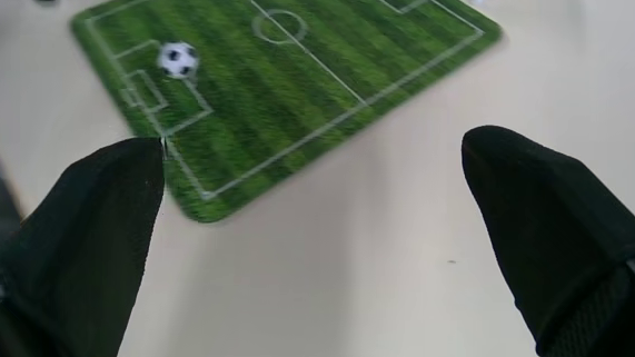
### open gripper how much for the soccer ball seen at (x=177, y=60)?
Options: 14 millimeters | 44 millimeters | 25 millimeters | 8 millimeters
25 millimeters

### Checking: how far is the soccer ball seen at (x=177, y=60) from my camera right now?
Options: 273 millimeters | 81 millimeters | 501 millimeters | 149 millimeters
273 millimeters

